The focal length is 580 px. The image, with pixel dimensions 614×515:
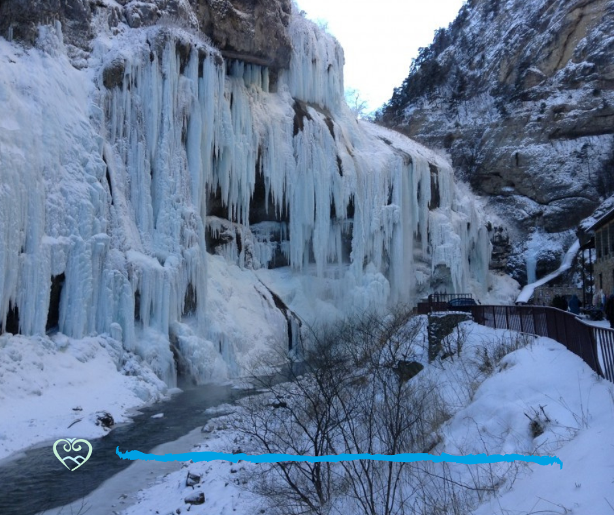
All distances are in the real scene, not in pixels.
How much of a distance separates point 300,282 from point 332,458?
22.2 m

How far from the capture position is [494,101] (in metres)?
50.0

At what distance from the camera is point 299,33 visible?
105 ft

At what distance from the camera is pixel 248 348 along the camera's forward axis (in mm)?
23953

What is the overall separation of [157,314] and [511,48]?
141 ft

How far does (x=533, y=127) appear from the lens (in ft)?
152

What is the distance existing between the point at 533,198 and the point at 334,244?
21.9 m

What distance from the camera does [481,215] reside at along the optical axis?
40375 mm

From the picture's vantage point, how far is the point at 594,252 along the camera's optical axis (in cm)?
4100

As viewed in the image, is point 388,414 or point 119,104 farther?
point 119,104

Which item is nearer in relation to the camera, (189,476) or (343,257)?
(189,476)

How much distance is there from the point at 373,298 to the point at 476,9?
1595 inches

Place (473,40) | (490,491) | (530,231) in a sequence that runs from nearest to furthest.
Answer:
(490,491), (530,231), (473,40)

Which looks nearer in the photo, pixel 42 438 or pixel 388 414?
pixel 388 414

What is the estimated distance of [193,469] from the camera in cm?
1149

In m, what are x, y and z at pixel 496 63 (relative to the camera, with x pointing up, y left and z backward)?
(17.29, -16.83, -51.31)

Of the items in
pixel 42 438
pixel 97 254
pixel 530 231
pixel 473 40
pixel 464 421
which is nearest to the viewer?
pixel 464 421

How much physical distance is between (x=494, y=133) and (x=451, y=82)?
9012mm

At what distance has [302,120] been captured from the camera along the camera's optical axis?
30.5 meters

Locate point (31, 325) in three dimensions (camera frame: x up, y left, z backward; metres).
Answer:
(-1.89, 7.68, -16.09)

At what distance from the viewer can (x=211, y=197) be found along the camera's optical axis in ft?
93.7

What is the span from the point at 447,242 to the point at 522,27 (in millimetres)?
27029

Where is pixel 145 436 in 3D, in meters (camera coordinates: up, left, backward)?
(-4.09, 3.68, -13.16)
